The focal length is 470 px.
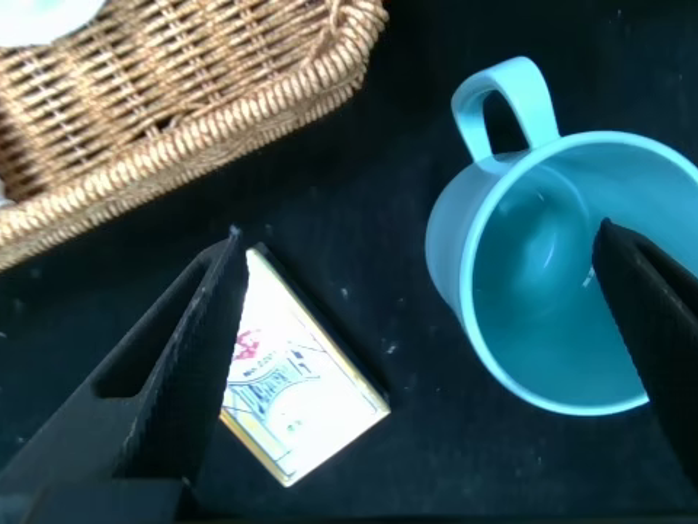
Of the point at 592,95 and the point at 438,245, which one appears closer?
the point at 438,245

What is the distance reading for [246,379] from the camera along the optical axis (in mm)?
209

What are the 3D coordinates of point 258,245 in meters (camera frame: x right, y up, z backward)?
(-0.040, 0.007, -0.213)

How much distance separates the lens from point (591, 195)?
0.178 m

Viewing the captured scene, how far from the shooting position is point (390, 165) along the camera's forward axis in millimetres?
211

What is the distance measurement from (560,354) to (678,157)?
7.4 centimetres

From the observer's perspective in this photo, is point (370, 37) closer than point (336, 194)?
Yes

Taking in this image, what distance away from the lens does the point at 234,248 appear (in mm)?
113

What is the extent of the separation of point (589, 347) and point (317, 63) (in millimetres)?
130

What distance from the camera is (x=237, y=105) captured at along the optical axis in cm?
14.2

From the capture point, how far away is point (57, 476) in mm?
64

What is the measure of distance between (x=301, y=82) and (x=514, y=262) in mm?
127

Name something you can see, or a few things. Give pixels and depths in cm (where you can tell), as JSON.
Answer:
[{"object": "cream box", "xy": [295, 386], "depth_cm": 21.0}, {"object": "light blue mug", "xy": [582, 270]}]

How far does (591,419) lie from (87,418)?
23.4 cm

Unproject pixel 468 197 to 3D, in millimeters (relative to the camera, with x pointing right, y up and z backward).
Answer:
(38, 20, -144)

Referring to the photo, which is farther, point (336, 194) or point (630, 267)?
point (336, 194)

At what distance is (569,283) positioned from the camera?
196 mm

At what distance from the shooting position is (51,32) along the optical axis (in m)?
0.184
